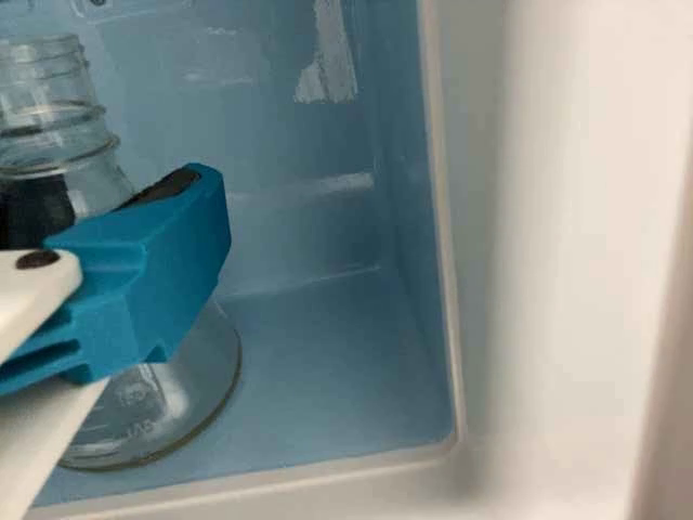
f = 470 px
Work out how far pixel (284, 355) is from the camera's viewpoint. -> roughly 21.8 cm
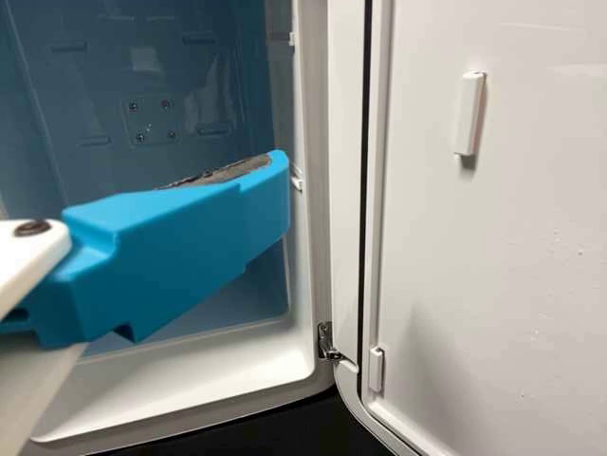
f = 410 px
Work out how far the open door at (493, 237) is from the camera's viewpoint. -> roughly 19.2 cm
